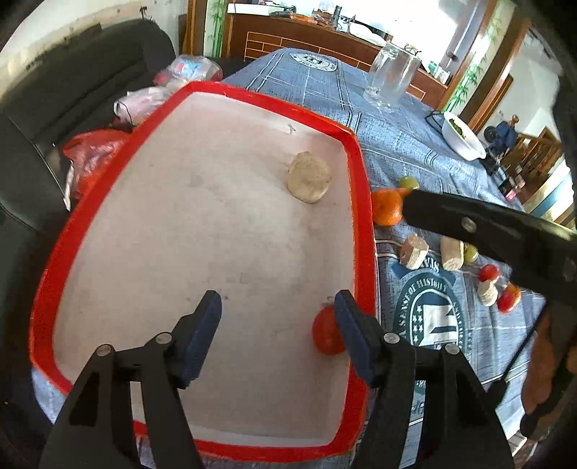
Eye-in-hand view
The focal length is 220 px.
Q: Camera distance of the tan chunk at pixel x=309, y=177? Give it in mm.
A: 168 mm
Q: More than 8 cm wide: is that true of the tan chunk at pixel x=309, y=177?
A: No
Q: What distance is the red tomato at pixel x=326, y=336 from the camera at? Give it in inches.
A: 4.7 in
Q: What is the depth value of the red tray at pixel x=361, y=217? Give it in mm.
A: 176 mm
